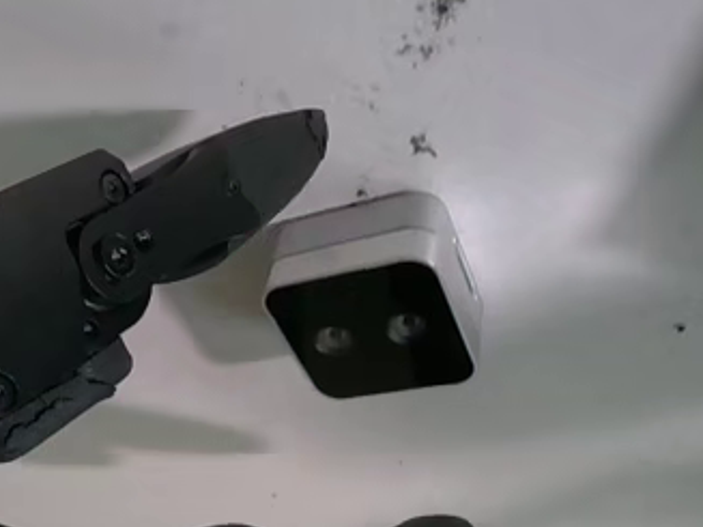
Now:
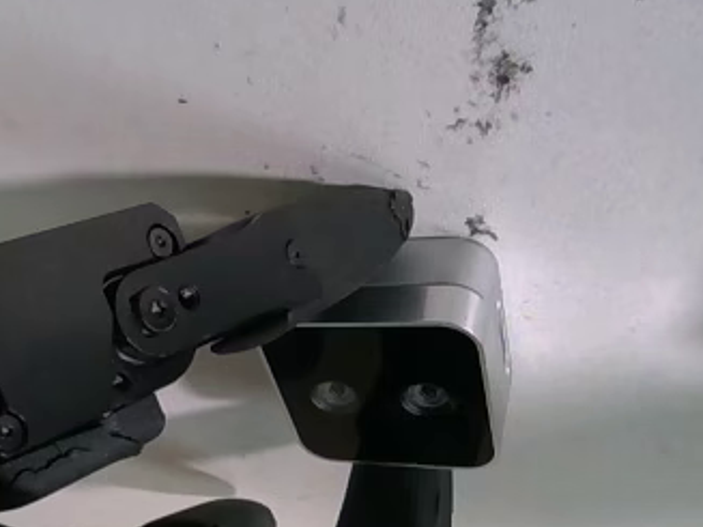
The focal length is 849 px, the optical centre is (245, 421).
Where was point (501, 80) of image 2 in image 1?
[441, 9]
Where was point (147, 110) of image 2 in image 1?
[134, 40]
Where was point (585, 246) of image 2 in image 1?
[510, 159]
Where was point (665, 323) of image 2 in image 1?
[576, 231]
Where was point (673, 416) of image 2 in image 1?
[585, 320]
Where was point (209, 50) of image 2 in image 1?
out of view
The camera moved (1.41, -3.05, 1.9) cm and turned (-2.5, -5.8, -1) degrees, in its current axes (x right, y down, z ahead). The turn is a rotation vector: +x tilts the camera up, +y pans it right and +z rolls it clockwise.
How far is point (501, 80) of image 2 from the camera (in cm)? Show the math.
Match in image 1: (441, 9)
Lens distortion: small
With the camera's turn undone = (441, 9) rotated by (2.5, 5.8, 1) degrees = (548, -47)
Shift in y = -47 - 80 = -127 px
Pixels from centre = -47 - 421 = -468 px
Depth = (focal length × move down - pixels from centre × move ahead) / shift = (849 × (-3.05) - (-468) × 1.9) / (-127) = (-2589.45 - (-889.2)) / (-127) = -1700.25 / (-127) = 13.4 cm
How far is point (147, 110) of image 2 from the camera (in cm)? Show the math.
Match in image 1: (134, 40)
Lens distortion: small
With the camera's turn undone = (134, 40) rotated by (2.5, 5.8, 1) degrees = (226, -3)
Shift in y = -3 - 110 = -113 px
Pixels from centre = -3 - 421 = -424 px
Depth = (focal length × move down - pixels from centre × move ahead) / shift = (849 × (-3.05) - (-424) × 1.9) / (-113) = (-2589.45 - (-805.6)) / (-113) = -1783.85 / (-113) = 15.8 cm
